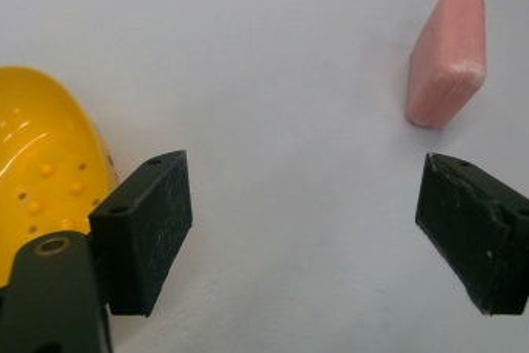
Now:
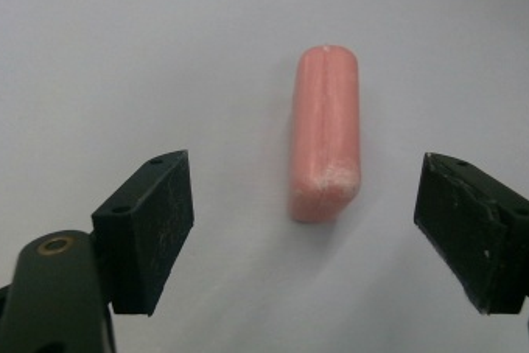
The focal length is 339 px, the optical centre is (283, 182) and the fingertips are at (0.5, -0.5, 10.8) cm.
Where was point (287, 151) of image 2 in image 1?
[405, 78]
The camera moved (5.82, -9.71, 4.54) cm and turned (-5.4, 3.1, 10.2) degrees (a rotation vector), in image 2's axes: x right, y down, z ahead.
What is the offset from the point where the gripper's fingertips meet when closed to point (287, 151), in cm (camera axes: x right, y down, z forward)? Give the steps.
Match in image 1: (405, 78)
Lens distortion: small
With the camera's turn undone = (405, 78) rotated by (5.4, -3.1, -10.2) degrees = (365, 25)
Shift in y = 25 - 151 = -126 px
Pixels from centre = 25 - 182 = -157 px
Depth = (focal length * move down - pixels from centre * move ahead) / shift = (339 * (-9.71) - (-157) * 4.54) / (-126) = (-3291.69 - (-712.78)) / (-126) = -2578.91 / (-126) = 20.5 cm
Right of the camera = (x - centre x) * depth / focal length = (287 - 283) * 20.5 / 339 = 0.2 cm
Down from the camera = (y - centre y) * depth / focal length = (151 - 182) * 20.5 / 339 = -1.9 cm
From the fingertips = (right, down, depth) - fingertips = (0.2, -1.9, 20.5) - (0.5, -0.5, 10.8) = (-0.3, -1.4, 9.7) cm
If I closed now, would that point be between the fingertips? no
